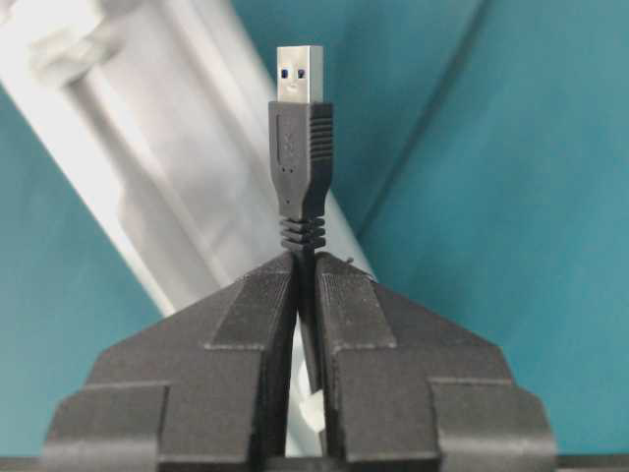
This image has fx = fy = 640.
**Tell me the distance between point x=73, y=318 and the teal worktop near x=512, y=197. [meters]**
Somewhere around 0.164m.

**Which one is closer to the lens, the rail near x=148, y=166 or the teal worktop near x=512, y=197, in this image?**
The rail is closest.

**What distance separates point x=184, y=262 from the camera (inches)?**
It's roughly 7.6in from the lens.

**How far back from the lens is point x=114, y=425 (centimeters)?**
6.9cm from the camera.

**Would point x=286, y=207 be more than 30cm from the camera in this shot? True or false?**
False

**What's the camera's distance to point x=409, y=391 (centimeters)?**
Somewhere near 7.6cm.

